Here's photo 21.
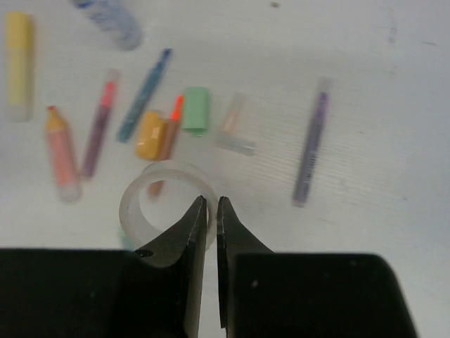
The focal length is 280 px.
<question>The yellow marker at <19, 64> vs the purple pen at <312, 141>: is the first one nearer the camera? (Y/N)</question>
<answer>N.</answer>
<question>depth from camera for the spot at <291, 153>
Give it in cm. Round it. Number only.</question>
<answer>26</answer>
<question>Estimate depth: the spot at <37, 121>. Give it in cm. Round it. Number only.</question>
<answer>30</answer>
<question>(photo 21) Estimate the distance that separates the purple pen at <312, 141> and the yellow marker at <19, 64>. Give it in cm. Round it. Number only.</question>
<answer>32</answer>
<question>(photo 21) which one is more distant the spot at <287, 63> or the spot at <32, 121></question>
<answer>spot at <32, 121></answer>
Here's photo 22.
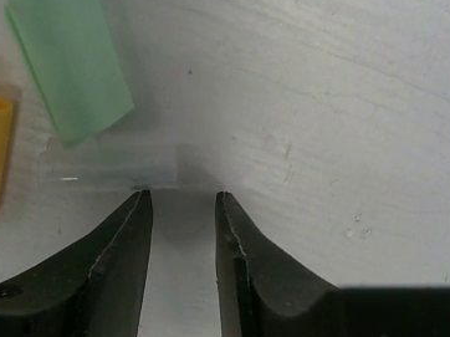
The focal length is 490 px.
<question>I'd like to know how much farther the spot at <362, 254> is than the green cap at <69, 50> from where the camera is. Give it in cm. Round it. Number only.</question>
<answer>6</answer>
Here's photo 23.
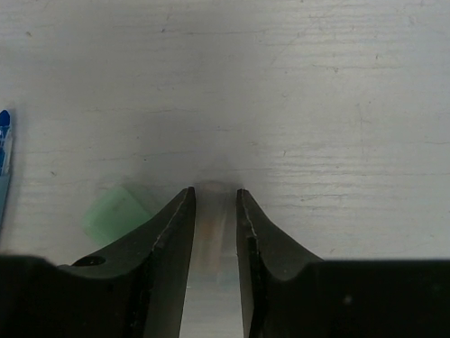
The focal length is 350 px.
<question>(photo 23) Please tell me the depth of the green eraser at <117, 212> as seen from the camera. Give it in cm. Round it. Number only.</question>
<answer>15</answer>
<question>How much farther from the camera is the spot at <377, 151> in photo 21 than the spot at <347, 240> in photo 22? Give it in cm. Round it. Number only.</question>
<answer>8</answer>
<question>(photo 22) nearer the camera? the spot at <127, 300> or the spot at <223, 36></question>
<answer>spot at <127, 300></answer>
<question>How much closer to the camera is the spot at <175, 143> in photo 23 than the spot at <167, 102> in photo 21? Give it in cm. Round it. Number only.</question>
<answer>13</answer>
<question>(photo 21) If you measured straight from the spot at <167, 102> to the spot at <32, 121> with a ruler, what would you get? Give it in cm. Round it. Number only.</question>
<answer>16</answer>
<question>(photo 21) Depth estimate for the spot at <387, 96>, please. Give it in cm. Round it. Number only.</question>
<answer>25</answer>
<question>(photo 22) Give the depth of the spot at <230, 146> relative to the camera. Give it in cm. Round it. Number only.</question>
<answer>15</answer>
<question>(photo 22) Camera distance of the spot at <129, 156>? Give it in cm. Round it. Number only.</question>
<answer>14</answer>
